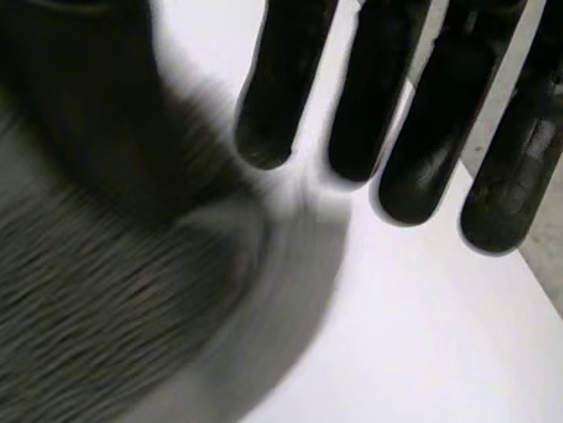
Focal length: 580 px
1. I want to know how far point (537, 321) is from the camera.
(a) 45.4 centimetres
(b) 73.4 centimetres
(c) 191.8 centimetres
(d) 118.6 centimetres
(a) 45.4 centimetres
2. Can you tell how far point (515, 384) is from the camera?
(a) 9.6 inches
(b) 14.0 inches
(b) 14.0 inches
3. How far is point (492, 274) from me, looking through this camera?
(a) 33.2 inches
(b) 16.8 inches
(b) 16.8 inches
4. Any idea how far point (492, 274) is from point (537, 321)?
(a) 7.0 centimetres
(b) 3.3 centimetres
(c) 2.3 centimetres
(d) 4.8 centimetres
(a) 7.0 centimetres
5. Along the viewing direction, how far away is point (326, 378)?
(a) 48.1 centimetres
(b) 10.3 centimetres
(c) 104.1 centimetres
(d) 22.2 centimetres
(d) 22.2 centimetres
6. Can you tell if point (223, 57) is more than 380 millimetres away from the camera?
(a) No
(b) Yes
(a) No
